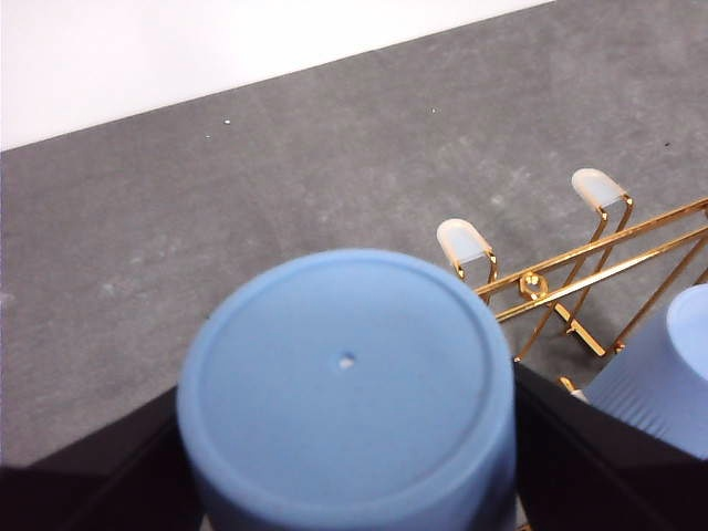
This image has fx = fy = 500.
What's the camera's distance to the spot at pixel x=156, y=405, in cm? 10.0 centimetres.
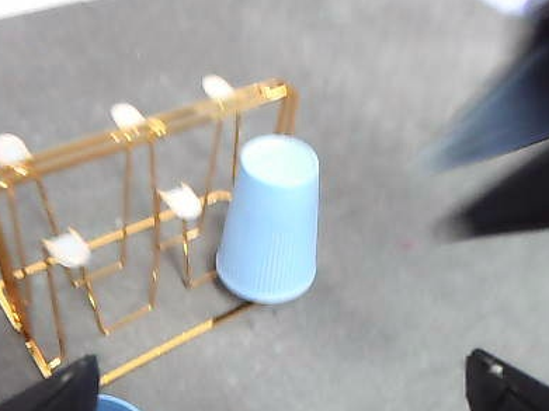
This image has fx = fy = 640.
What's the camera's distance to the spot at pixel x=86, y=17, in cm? 83.9 centimetres.
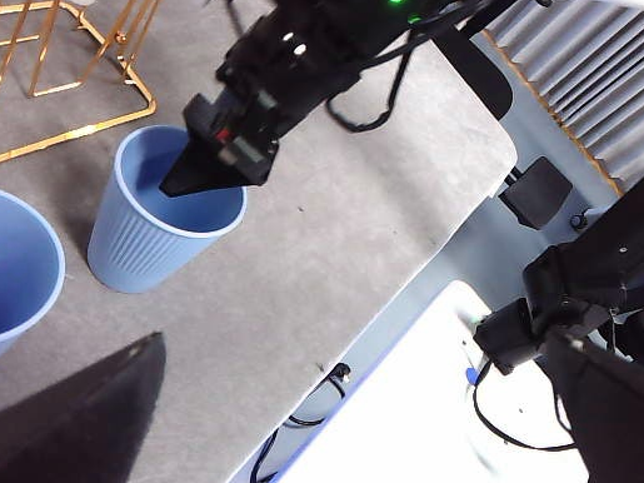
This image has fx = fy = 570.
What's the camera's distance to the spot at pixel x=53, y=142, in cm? 44.4 centimetres.
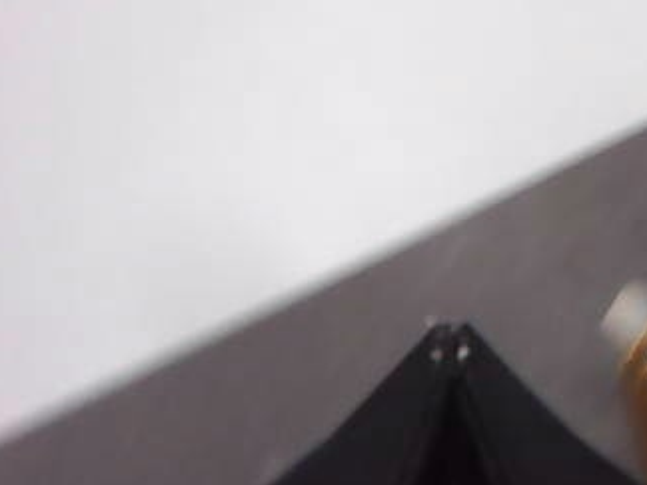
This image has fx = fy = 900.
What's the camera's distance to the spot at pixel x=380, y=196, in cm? 82.8 centimetres.
